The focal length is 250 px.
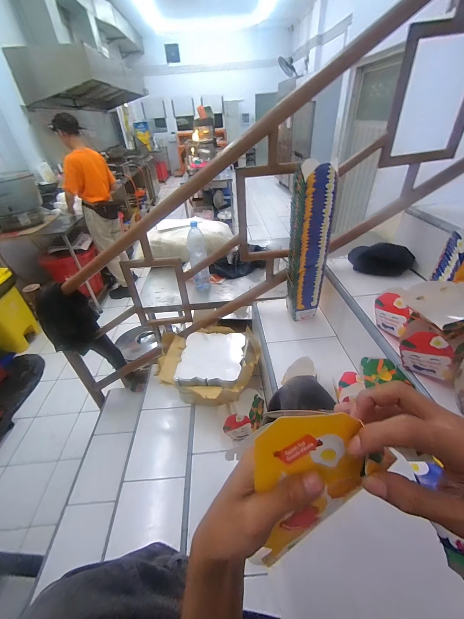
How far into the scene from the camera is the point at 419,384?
0.585m

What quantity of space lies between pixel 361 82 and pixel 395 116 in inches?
60.20

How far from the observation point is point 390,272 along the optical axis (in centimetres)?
87.3

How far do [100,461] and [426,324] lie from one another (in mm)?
1424

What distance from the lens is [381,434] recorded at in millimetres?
172

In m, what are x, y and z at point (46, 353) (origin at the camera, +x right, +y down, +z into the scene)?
(-1.332, 0.318, 1.819)

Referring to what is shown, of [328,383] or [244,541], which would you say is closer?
[244,541]

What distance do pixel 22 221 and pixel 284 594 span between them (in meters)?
2.629

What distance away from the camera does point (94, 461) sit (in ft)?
3.933

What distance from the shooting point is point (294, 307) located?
0.988 meters

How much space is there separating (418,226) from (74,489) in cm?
174.9

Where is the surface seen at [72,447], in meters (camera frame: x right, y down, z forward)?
(-0.997, 0.860, 1.586)

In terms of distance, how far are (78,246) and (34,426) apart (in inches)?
57.52

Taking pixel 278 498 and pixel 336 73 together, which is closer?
pixel 278 498

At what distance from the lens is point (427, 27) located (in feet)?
2.125

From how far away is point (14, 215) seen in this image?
1955mm

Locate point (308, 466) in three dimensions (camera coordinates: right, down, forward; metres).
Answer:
(0.059, 0.121, 0.196)

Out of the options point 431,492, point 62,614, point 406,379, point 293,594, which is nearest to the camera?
point 431,492

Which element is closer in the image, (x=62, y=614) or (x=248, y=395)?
(x=62, y=614)

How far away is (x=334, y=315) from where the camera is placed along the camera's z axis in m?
0.993

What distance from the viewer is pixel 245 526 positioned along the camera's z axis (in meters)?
0.184

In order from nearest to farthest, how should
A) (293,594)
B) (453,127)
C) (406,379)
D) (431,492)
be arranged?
(431,492) < (293,594) < (406,379) < (453,127)

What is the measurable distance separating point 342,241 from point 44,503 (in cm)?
187.9
